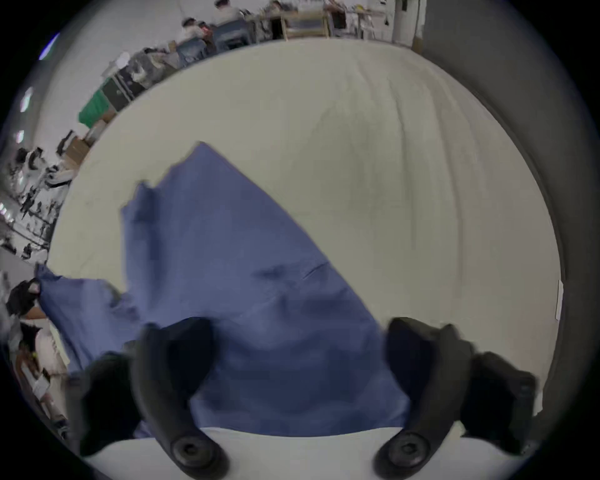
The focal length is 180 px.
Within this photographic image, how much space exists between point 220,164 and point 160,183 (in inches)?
3.61

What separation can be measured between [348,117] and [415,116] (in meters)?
0.106

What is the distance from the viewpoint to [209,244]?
5.94 inches

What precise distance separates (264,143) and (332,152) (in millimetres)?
77

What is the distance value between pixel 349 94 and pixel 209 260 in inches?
11.52

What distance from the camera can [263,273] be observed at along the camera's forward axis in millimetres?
137

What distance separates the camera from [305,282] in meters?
0.131

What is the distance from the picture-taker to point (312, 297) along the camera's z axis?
5.00 inches

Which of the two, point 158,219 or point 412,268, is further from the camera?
point 158,219

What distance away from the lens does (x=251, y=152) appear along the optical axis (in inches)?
7.00

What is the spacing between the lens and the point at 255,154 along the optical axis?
0.176m

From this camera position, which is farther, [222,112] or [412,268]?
[222,112]

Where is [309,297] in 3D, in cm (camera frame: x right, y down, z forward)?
(0.7, 4.2, 12.7)

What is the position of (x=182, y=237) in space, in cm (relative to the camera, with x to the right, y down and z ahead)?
(-12.6, -0.4, 16.3)

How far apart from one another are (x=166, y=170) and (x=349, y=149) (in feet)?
0.788

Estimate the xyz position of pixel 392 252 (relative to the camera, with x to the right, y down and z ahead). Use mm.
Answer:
(73, 10, 129)

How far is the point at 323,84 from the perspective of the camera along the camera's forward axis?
0.728 ft

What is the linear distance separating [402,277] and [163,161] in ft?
1.091

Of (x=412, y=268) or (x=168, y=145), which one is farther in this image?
(x=168, y=145)

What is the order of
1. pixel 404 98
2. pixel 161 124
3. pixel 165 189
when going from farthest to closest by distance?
pixel 161 124
pixel 404 98
pixel 165 189

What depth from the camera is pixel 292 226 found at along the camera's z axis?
0.145 meters

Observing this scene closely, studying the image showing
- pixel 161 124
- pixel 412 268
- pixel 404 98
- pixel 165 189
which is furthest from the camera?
pixel 161 124

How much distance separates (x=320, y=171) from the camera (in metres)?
0.159
